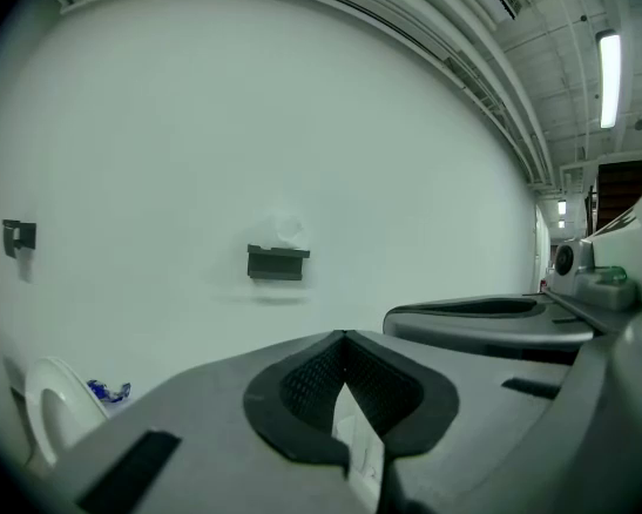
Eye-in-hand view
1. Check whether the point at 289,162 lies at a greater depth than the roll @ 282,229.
yes
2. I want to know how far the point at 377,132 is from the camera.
0.637m
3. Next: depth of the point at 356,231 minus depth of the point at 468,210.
-0.247m
